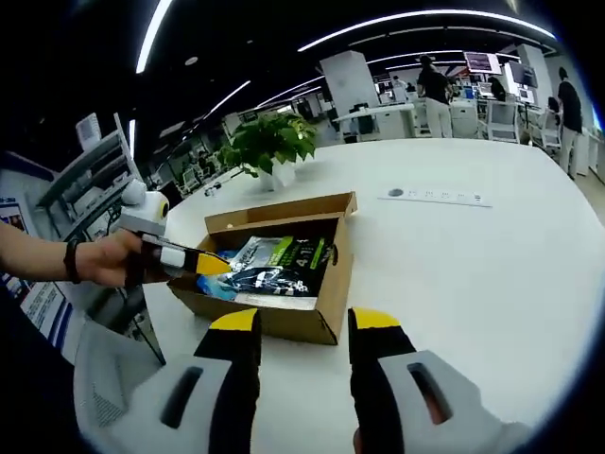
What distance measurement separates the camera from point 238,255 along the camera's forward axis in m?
0.312

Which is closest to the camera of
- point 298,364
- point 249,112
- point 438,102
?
point 298,364

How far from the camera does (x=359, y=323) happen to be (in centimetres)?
8.8

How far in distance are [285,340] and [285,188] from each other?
0.583 meters

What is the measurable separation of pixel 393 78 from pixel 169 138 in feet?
22.609

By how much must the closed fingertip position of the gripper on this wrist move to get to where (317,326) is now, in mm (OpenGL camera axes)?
(3, -54, -63)

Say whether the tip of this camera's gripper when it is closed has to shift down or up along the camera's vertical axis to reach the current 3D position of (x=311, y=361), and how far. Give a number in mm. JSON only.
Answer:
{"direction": "down", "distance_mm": 114}

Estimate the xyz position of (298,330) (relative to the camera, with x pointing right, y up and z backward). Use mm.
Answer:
(-6, -126, -211)

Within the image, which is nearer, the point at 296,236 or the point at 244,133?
the point at 296,236

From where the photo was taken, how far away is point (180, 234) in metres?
0.786

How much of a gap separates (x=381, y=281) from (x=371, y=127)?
474.4 centimetres

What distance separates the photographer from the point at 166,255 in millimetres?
219

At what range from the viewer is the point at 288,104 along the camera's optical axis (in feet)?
17.182

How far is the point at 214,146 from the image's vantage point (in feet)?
17.430

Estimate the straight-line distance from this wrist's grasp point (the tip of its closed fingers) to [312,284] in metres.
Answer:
0.102

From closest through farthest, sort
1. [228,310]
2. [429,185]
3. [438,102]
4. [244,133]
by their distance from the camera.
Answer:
[228,310]
[429,185]
[244,133]
[438,102]

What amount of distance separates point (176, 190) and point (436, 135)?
12.021 feet

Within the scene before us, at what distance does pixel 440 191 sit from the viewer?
39.2cm

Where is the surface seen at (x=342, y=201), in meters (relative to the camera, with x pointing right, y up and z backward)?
(0.086, 0.047, -0.429)

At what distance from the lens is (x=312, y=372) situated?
189mm

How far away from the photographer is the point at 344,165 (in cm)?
75.3

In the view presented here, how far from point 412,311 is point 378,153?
0.697 metres

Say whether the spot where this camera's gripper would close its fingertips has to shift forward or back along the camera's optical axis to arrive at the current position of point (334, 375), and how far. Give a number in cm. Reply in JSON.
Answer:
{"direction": "forward", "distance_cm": 5.0}

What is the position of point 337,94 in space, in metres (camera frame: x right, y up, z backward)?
(0.963, 3.610, -4.667)

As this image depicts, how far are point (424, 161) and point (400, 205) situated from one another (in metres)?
0.296

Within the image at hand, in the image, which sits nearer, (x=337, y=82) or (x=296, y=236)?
(x=296, y=236)
